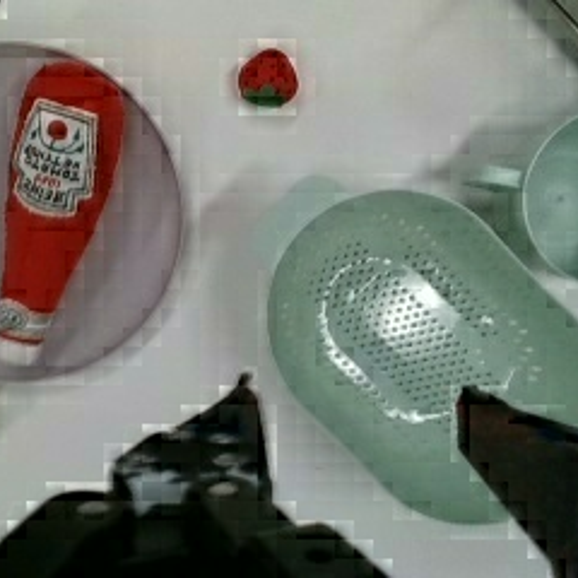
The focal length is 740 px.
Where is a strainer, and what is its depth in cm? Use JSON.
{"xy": [422, 326], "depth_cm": 53.7}
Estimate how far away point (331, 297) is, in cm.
53.7
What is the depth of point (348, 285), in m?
0.538
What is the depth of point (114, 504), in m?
0.106
